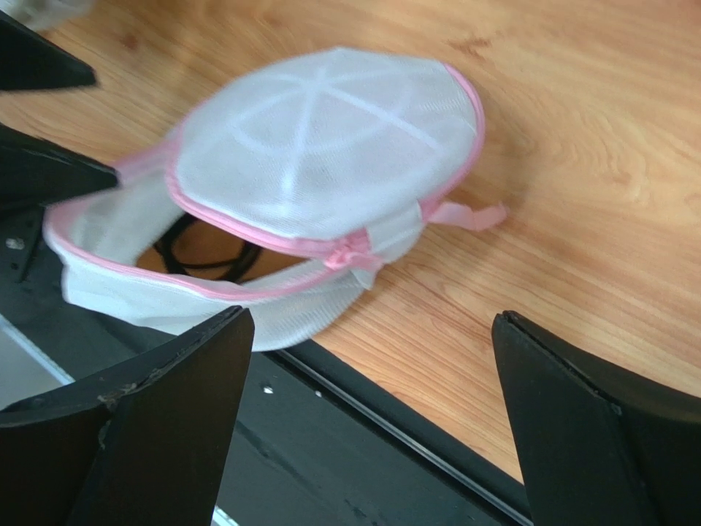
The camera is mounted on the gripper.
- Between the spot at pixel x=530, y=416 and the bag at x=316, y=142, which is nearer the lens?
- The spot at pixel x=530, y=416.
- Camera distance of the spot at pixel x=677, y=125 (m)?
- 0.225 m.
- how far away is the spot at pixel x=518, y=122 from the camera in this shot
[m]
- 0.255 m.
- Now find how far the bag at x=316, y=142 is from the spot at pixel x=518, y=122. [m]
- 0.121 m.
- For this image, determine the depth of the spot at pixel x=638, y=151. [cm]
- 23.2 cm.
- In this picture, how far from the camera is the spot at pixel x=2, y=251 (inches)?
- 16.4 in.
